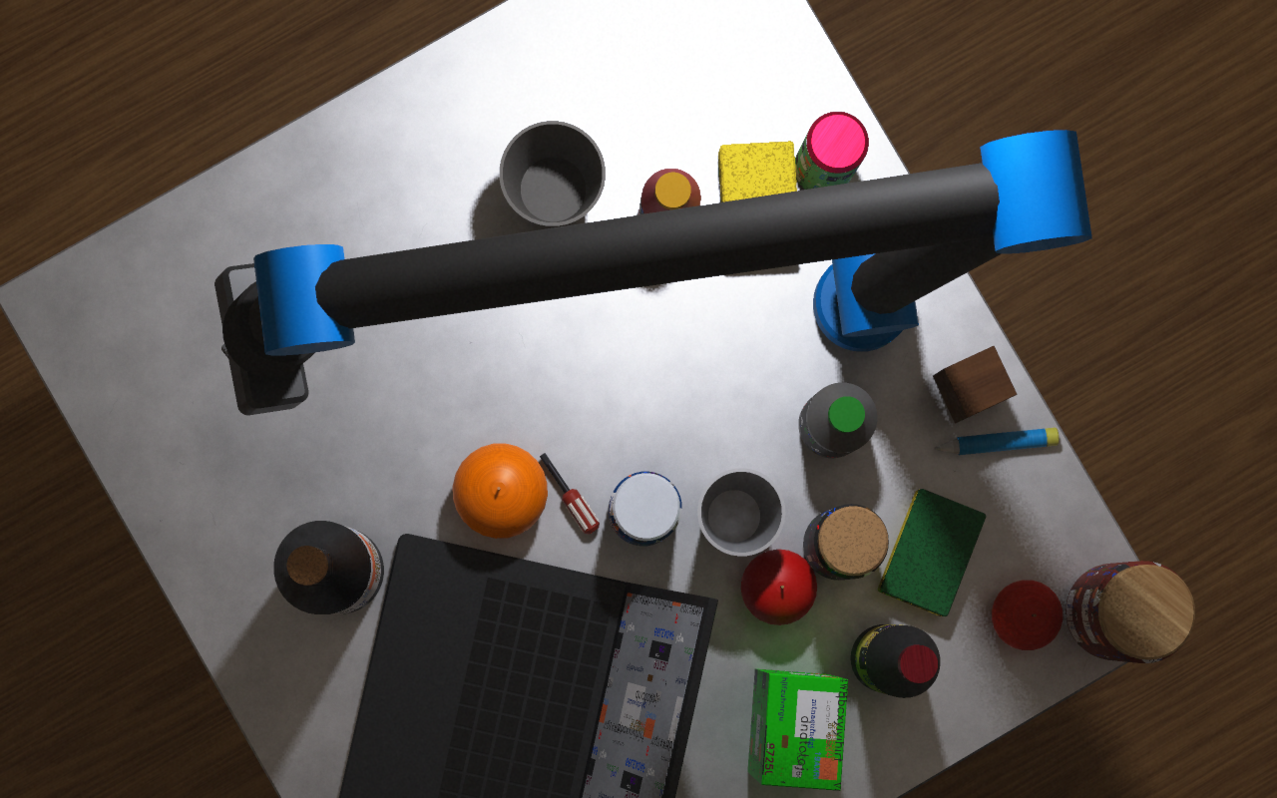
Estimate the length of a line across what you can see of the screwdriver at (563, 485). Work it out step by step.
Real size ≈ 8.1 cm
Edges: (543, 455), (594, 531)
Apparent size = √((594 - 543)² + (531 - 455)²) = 92 px
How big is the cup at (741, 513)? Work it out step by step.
Real size ≈ 7.8 cm
Edges: (741, 468), (741, 555)
Apparent size = 555 - 468 = 87 px
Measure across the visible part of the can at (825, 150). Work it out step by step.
Real size ≈ 5.1 cm
Edges: (803, 139), (858, 166)
Apparent size = √((858 - 803)² + (166 - 139)²) = 61 px
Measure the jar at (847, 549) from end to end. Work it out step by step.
Real size ≈ 6.1 cm
Edges: (837, 507), (854, 578)
Apparent size = √((854 - 837)² + (578 - 507)²) = 73 px
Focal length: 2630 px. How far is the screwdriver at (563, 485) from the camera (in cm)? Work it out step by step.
Depth = focal length · real size / apparent size = 2630 · 8.1 / 92 = 231.6 cm
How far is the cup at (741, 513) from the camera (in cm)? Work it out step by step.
Depth = focal length · real size / apparent size = 2630 · 7.8 / 87 = 235.8 cm
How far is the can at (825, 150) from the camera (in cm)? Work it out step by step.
Depth = focal length · real size / apparent size = 2630 · 5.1 / 61 = 219.9 cm
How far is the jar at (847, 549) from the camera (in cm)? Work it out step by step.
Depth = focal length · real size / apparent size = 2630 · 6.1 / 73 = 219.8 cm
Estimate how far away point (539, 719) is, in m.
2.293
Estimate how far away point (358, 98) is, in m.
2.345
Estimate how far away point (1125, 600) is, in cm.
218.1
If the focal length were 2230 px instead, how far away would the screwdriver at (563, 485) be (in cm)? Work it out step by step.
Depth = focal length · real size / apparent size = 2230 · 8.1 / 92 = 196.3 cm
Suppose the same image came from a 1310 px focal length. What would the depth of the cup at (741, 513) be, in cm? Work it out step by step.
Depth = focal length · real size / apparent size = 1310 · 7.8 / 87 = 117.4 cm
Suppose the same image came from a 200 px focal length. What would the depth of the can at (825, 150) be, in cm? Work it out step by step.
Depth = focal length · real size / apparent size = 200 · 5.1 / 61 = 16.7 cm
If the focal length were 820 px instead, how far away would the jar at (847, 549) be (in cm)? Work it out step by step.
Depth = focal length · real size / apparent size = 820 · 6.1 / 73 = 68.5 cm
